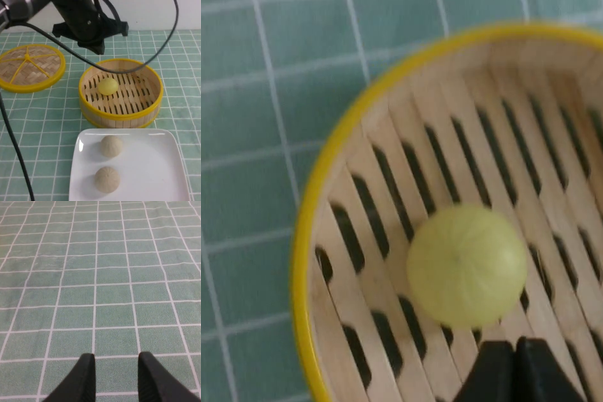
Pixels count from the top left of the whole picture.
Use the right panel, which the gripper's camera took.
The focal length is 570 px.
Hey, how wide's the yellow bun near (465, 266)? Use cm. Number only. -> 5.5
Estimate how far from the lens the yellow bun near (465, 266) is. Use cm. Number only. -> 25.0
